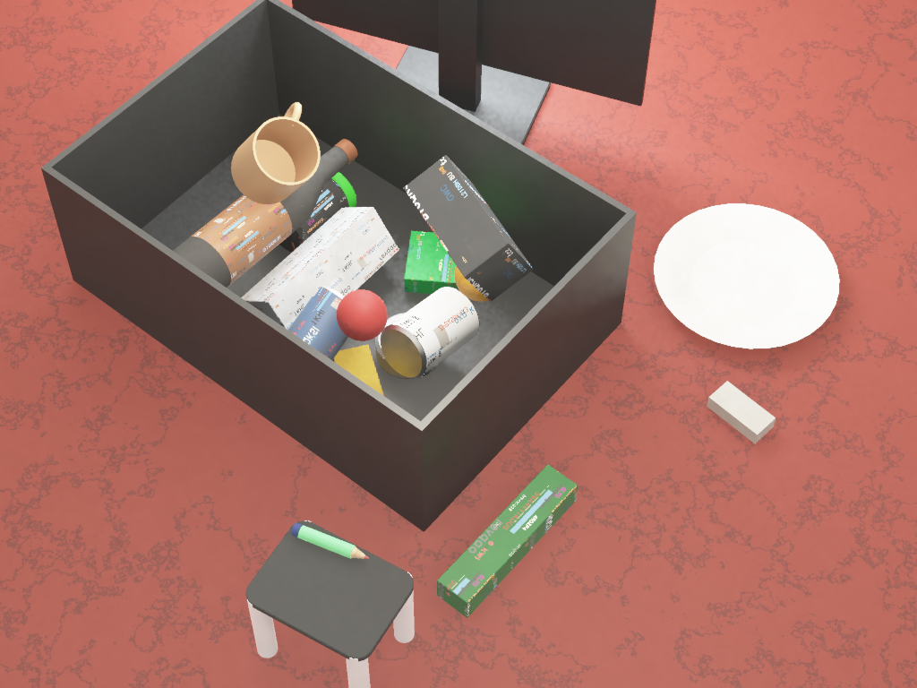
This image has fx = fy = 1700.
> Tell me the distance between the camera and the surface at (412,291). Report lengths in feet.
7.3 ft
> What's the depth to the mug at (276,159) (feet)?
7.0 ft
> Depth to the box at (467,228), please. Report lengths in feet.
6.5 ft
